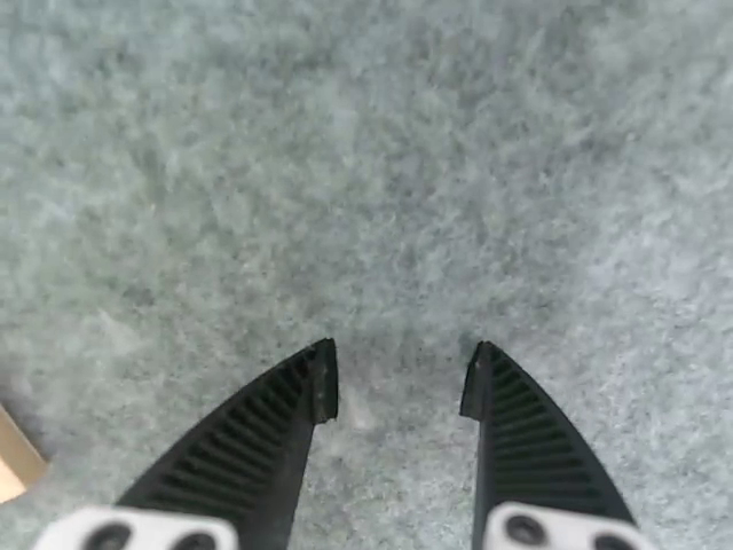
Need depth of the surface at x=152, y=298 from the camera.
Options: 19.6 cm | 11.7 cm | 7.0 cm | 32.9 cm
11.7 cm

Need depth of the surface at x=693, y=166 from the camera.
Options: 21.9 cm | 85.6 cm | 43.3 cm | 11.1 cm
11.1 cm

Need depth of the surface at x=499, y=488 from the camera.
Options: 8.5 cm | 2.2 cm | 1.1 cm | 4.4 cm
8.5 cm

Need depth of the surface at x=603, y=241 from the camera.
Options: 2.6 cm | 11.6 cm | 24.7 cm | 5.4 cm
11.6 cm

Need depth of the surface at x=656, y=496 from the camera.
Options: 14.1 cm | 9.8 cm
14.1 cm

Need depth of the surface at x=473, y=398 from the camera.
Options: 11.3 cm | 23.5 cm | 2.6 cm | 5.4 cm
11.3 cm

